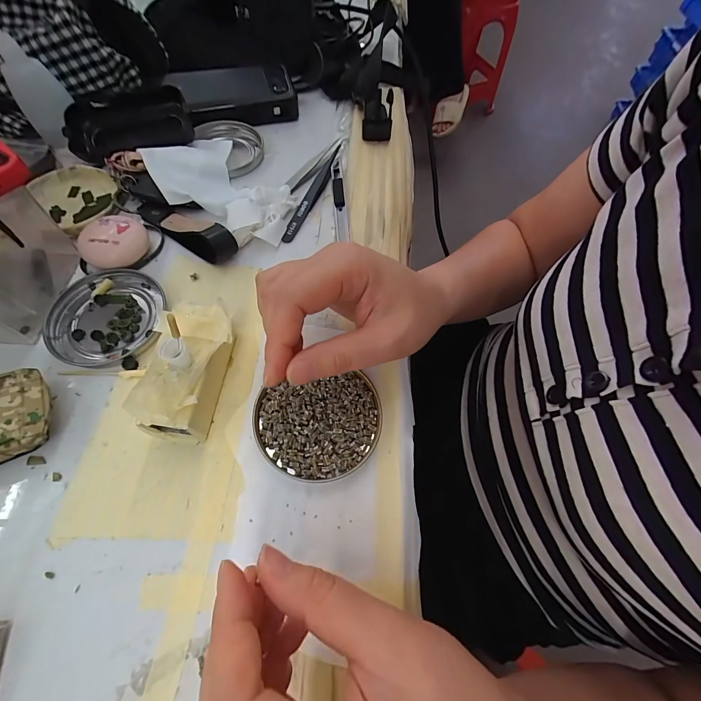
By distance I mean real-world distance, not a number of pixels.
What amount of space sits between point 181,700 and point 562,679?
0.659ft

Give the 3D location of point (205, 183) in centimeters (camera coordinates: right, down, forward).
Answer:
(-13.3, -15.2, 29.2)

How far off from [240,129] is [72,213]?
0.183 metres

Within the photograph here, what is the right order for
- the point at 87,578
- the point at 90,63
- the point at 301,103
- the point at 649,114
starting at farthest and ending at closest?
1. the point at 301,103
2. the point at 90,63
3. the point at 649,114
4. the point at 87,578

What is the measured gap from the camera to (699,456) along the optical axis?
0.150m

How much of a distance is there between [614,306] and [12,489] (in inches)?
14.18

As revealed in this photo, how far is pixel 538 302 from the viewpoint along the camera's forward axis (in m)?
0.235

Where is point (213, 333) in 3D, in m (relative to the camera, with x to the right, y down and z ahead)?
(-0.086, -0.010, 0.202)

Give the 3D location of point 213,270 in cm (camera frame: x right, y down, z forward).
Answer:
(-11.3, -6.5, 26.3)

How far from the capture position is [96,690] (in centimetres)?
15.5

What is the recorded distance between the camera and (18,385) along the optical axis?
0.193 m

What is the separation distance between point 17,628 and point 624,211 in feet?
1.287

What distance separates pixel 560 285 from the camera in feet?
0.722

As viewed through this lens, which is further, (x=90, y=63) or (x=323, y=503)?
(x=90, y=63)

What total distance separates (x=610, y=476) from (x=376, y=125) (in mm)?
348

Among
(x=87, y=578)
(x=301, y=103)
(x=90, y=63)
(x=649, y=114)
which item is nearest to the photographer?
(x=87, y=578)

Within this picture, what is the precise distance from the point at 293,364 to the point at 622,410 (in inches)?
6.82

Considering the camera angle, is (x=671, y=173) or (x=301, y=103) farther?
(x=301, y=103)

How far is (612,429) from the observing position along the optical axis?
7.07 inches

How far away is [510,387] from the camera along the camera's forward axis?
0.285 m

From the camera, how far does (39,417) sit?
0.613ft

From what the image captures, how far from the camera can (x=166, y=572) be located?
176mm

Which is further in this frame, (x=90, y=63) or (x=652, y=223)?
(x=90, y=63)
